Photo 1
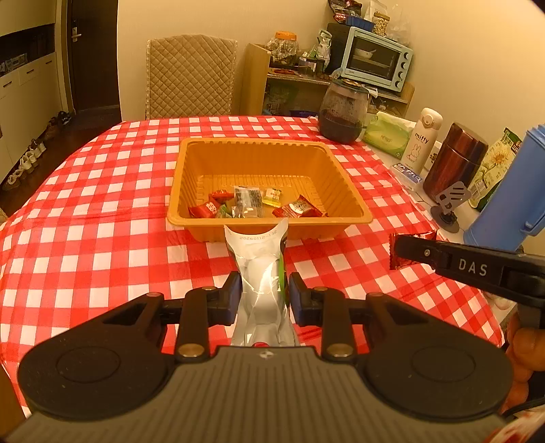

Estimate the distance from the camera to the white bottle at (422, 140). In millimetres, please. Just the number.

531

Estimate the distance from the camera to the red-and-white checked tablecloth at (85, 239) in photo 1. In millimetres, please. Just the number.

306

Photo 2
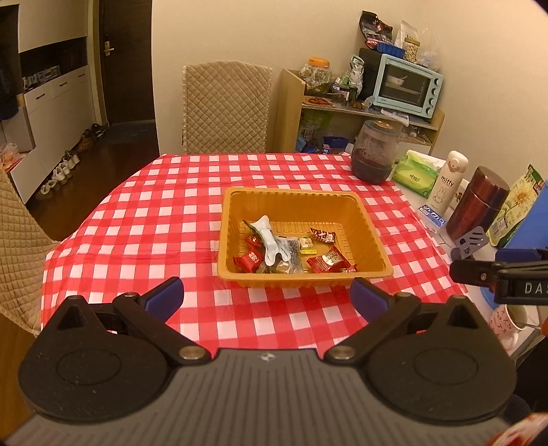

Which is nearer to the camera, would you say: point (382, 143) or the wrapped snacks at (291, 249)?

wrapped snacks at (291, 249)

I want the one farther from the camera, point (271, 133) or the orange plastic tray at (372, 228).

point (271, 133)

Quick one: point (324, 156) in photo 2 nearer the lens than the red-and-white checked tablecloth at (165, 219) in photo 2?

no

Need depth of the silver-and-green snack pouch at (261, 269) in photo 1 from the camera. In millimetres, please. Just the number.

153

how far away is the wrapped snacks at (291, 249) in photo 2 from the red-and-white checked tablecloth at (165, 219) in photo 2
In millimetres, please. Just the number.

264

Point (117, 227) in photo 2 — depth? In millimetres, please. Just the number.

462

